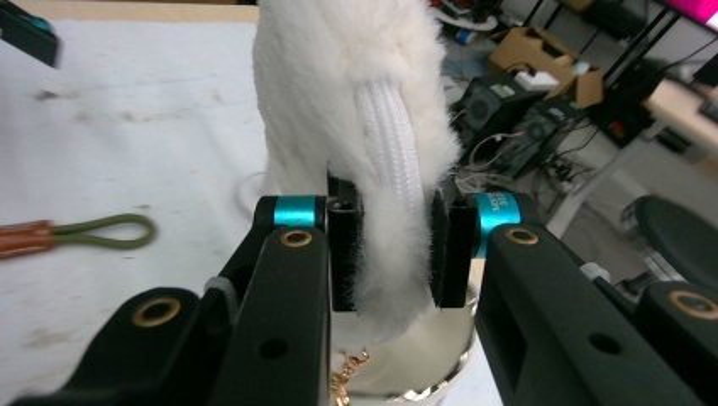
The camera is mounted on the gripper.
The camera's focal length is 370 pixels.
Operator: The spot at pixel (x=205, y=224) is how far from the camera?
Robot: roughly 32 cm
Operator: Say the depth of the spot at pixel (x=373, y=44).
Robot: roughly 11 cm
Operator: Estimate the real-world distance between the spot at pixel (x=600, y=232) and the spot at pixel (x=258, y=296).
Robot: roughly 192 cm
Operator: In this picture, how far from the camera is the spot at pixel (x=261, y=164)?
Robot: roughly 39 cm
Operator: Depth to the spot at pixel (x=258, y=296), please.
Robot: roughly 6 cm
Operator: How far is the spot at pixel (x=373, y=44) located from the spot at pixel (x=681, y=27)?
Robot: roughly 288 cm
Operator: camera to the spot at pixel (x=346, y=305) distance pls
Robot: roughly 10 cm
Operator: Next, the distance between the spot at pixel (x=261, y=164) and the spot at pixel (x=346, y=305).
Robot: roughly 31 cm
